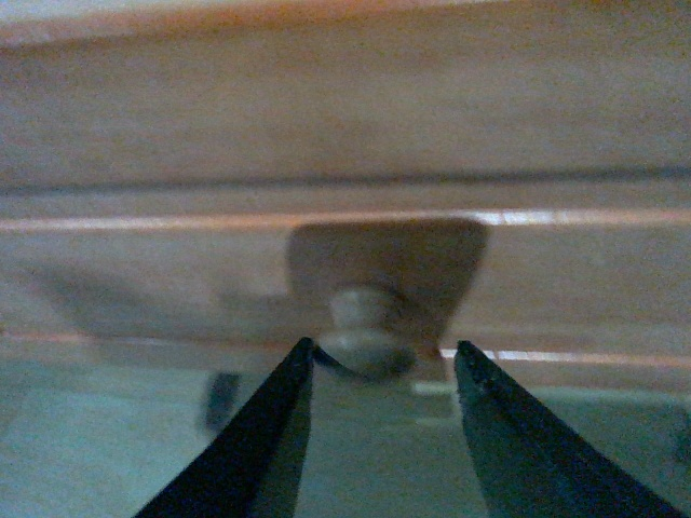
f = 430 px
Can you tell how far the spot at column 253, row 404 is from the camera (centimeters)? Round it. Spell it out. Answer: eight centimetres
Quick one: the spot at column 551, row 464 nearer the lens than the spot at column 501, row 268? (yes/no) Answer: yes
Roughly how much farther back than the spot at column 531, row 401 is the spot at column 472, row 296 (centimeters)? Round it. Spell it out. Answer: two centimetres
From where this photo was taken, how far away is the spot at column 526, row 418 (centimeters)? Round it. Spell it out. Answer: seven centimetres
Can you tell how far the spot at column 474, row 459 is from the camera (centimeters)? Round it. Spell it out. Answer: nine centimetres
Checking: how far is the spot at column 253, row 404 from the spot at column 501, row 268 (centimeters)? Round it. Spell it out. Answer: six centimetres
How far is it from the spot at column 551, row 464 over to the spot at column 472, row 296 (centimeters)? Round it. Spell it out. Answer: four centimetres
